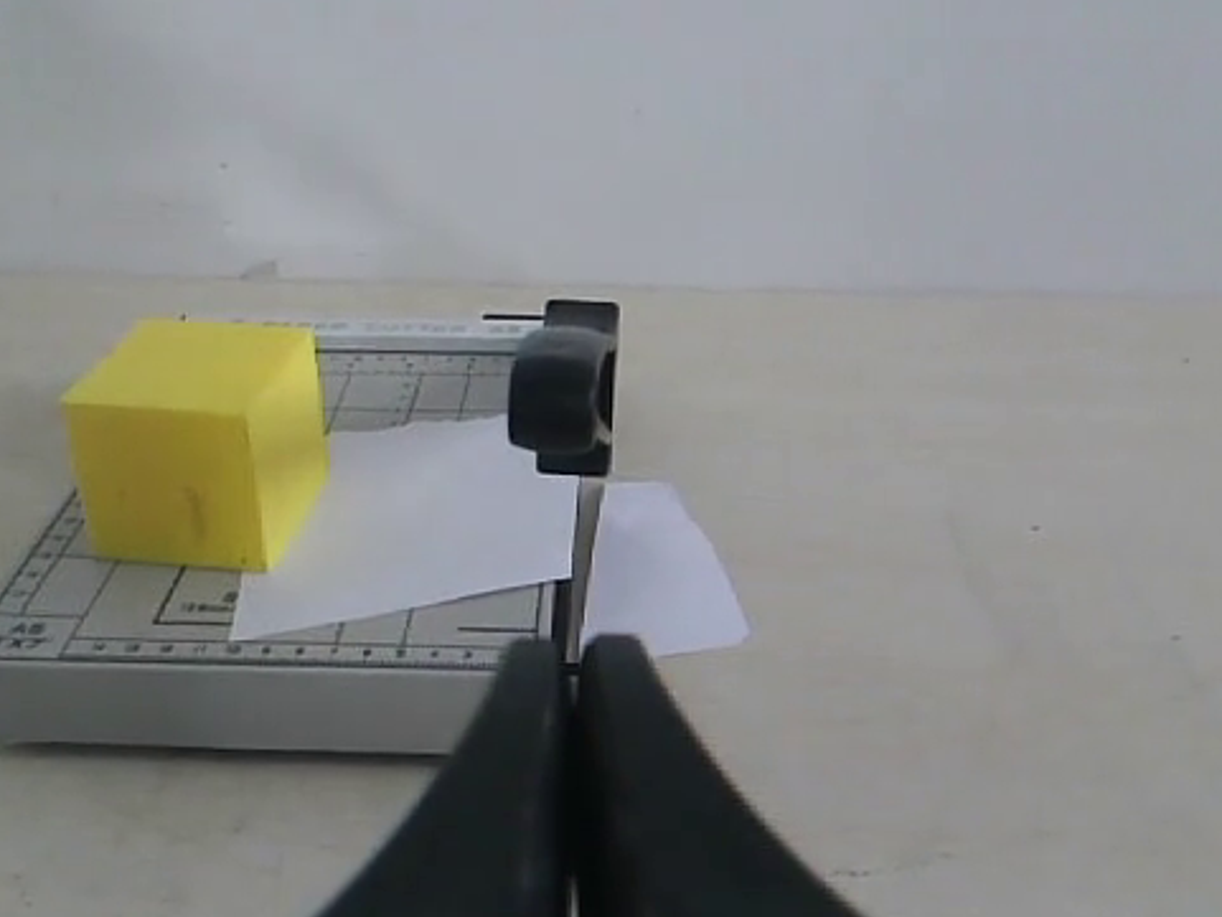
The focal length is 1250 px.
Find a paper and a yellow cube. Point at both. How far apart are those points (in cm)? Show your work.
Paper: pixel (435, 514), depth ≈ 44.0 cm
Yellow cube: pixel (199, 425), depth ≈ 38.6 cm
Gap across the image ≈ 7.5 cm
Depth gap = 44.0 - 38.6 = 5.4 cm
Distance = √(gap across the image² + depth gap²) = √(7.5² + 5.4²) = 9.2 cm
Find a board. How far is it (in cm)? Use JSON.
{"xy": [90, 649], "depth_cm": 38.1}
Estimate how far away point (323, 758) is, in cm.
38.9
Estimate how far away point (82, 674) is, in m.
0.374
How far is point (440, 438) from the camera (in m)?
0.485
